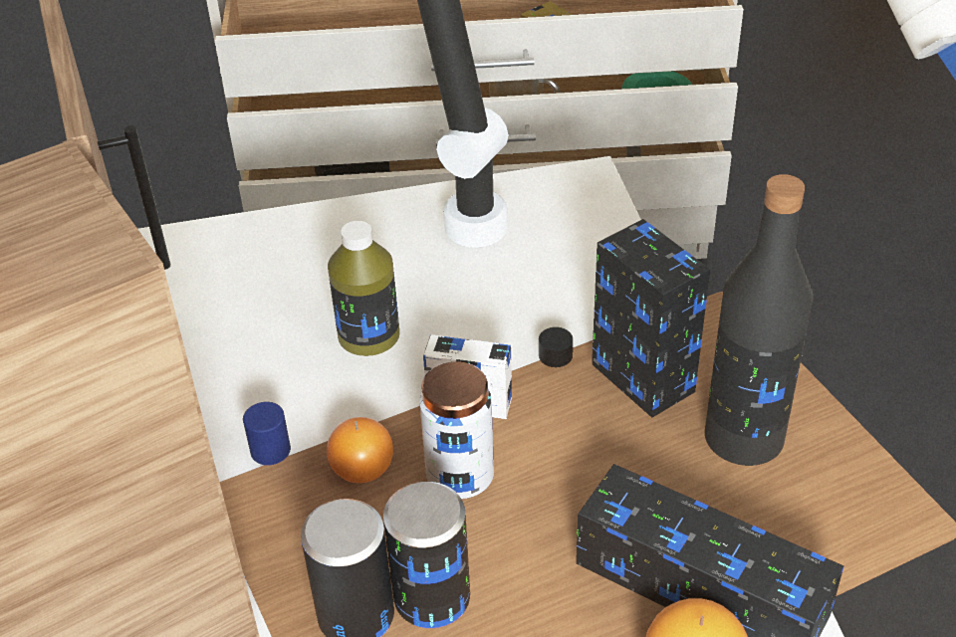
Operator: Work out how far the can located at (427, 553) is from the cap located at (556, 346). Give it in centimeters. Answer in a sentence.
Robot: As the crow flies, the can located at (427, 553) to the cap located at (556, 346) is 34.6 centimeters.
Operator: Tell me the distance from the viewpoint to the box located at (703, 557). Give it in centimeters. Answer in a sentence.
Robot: Relative to the camera, the box located at (703, 557) sits at a depth of 106.3 centimeters.
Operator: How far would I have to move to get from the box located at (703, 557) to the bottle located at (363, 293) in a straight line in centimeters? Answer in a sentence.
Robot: Measured in 3D, the distance from the box located at (703, 557) to the bottle located at (363, 293) is 43.3 centimeters.
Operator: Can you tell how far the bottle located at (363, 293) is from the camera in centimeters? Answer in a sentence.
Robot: In this image, the depth of the bottle located at (363, 293) is roughly 128.8 centimeters.
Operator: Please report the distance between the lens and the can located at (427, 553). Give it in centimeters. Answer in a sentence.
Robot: Along the camera's viewing axis, the can located at (427, 553) is 102.9 centimeters out.
